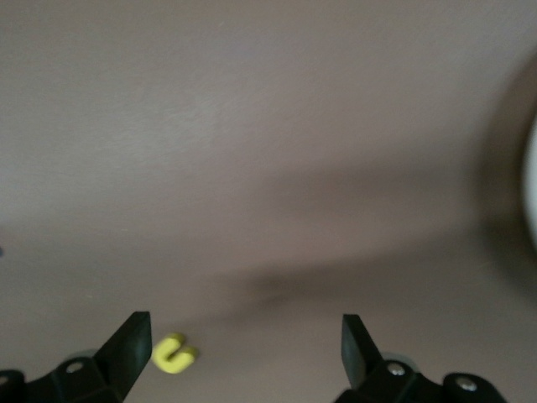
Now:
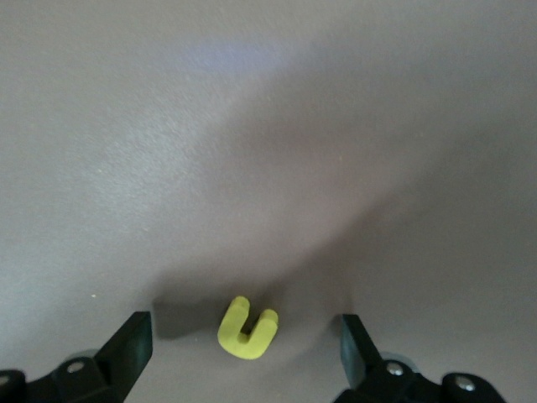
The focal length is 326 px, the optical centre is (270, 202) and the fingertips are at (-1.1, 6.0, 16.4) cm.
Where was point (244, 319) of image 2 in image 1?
[171, 348]
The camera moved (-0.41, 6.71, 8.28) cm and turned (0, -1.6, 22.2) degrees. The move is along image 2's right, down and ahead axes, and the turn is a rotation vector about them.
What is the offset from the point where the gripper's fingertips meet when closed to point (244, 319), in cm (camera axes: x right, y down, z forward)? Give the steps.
Match in image 1: (171, 348)
Lens distortion: small
Corrected for the turn = (171, 348) rotated by (0, 1.6, -22.2) degrees = (243, 372)
Shift in y = 372 − 319 = 53 px
Pixels from centre = 372 − 202 = 170 px
Depth = (focal length × move down − pixels from centre × move ahead) ÷ shift = (326 × 6.71 − 170 × 8.28) ÷ 53 = (2187.46 − 1407.6) ÷ 53 = 779.86 ÷ 53 = 14.7 cm
Right of the camera = (x − centre x) × depth ÷ focal length = (244 − 270) × 14.7 ÷ 326 = -1.2 cm
Down from the camera = (y − centre y) × depth ÷ focal length = (319 − 202) × 14.7 ÷ 326 = 5.3 cm
From the fingertips = (right, down, depth) − fingertips = (-1.2, 5.3, 14.7) − (-1.1, 6.0, 16.4) = (-0.1, -0.7, -1.7) cm
Between the fingers? yes
